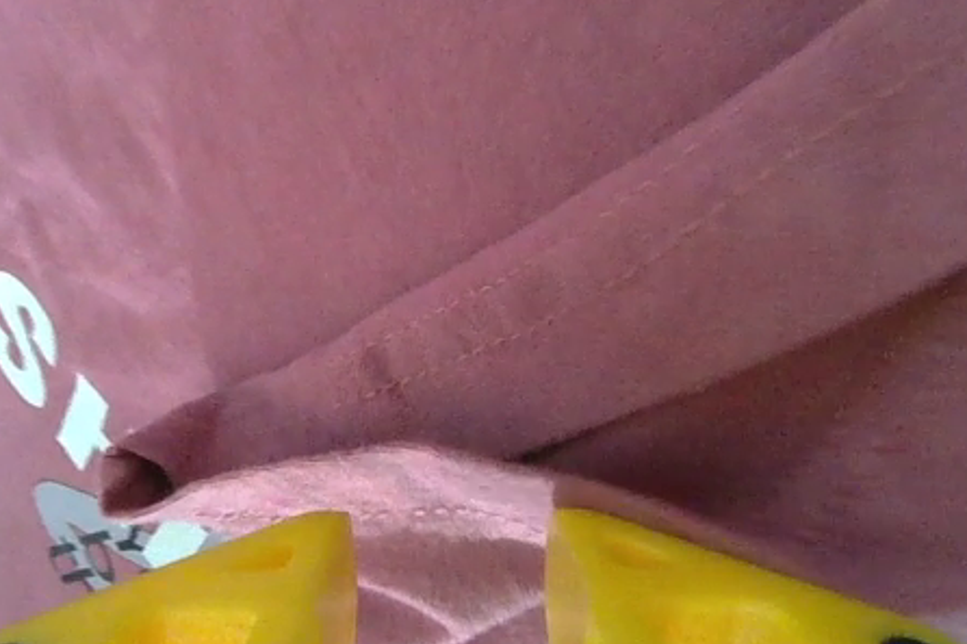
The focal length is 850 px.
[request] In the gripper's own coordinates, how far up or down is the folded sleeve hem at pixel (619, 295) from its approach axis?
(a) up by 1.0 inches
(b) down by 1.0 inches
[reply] (a)
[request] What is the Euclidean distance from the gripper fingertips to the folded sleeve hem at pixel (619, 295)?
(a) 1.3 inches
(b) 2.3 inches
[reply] (a)
